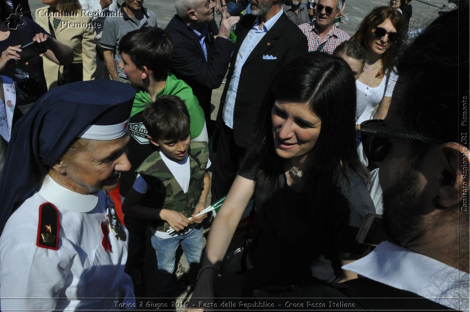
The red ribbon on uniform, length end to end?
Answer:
7.3 cm
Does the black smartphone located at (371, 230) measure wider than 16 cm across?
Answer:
No
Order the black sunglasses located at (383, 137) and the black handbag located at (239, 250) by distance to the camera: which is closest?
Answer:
The black sunglasses
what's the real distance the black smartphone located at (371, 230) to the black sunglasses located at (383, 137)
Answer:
23.7 cm
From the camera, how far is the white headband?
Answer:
103.5 cm
